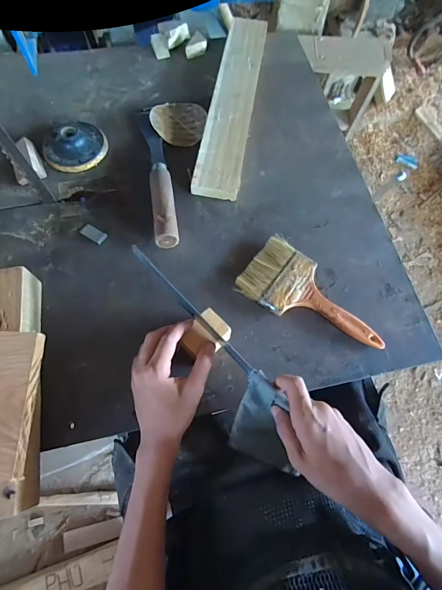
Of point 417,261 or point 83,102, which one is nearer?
point 83,102

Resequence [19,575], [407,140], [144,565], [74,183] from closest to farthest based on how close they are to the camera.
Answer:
1. [144,565]
2. [74,183]
3. [19,575]
4. [407,140]

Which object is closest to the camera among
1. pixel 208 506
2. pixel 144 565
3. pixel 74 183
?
pixel 144 565

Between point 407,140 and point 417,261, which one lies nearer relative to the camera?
point 417,261

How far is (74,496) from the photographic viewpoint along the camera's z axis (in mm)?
992

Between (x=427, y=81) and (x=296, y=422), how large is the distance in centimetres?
207.5

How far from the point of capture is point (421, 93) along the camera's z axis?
1.637 m

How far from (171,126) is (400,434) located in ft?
3.712

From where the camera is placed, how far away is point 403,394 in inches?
45.00

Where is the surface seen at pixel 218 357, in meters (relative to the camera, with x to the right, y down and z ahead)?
(-0.003, 0.075, 0.396)

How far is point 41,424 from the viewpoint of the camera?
36.3 cm

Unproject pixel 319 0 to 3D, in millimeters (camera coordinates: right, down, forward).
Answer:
(294, -882, 992)

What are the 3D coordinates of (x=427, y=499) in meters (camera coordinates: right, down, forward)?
(0.642, 0.634, 1.026)

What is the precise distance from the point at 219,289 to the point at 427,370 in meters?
1.090

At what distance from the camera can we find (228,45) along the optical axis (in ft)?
1.903

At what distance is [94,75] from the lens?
1.865ft

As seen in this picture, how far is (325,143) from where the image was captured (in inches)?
20.71

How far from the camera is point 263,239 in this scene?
1.494 ft

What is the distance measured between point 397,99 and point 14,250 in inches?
74.00

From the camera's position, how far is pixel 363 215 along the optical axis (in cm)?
47.9

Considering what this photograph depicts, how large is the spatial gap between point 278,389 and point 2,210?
17.20 inches

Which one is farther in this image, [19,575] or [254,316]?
[19,575]

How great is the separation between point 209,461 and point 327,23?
1.548 m
